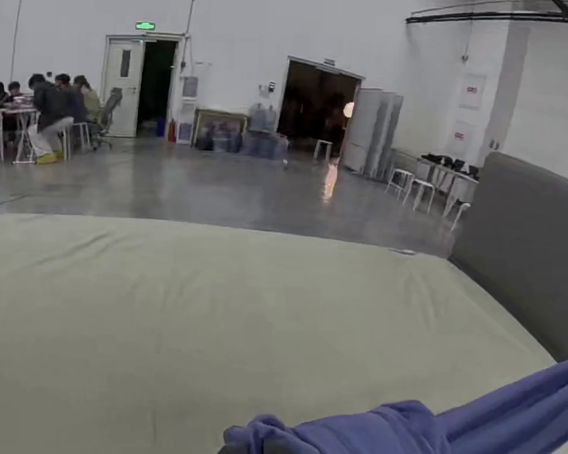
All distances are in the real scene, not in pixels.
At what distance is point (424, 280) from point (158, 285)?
2.796 ft

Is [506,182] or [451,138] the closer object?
[506,182]

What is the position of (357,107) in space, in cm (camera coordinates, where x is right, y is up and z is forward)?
(156.4, 258.1, 684.7)

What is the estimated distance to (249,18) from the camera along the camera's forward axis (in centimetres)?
580.4

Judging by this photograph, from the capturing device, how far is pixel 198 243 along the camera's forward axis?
0.957 metres

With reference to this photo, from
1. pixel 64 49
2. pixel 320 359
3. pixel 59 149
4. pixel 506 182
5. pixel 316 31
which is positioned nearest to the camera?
pixel 320 359

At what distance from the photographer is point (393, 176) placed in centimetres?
642.6

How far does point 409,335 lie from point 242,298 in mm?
407

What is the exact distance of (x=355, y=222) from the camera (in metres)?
3.548

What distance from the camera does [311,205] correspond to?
3793 millimetres

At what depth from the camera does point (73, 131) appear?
4.100m

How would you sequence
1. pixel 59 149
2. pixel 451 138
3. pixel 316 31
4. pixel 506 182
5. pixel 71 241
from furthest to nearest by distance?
1. pixel 451 138
2. pixel 316 31
3. pixel 59 149
4. pixel 506 182
5. pixel 71 241

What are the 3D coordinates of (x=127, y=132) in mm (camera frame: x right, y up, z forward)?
(-3030, 2013, 6102)

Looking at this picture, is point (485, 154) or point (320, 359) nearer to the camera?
point (320, 359)

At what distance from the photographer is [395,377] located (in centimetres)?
58.4

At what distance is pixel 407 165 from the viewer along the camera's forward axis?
6484mm

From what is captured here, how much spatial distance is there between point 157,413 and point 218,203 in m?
2.815

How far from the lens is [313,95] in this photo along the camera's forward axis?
710.7cm

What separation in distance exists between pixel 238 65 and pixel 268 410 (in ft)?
21.965

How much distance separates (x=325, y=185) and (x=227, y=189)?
1878 millimetres

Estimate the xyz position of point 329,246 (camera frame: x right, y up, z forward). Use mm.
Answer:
(159, -63, 1159)

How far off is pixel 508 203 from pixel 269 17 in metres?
6.356

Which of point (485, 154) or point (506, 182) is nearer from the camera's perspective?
point (506, 182)
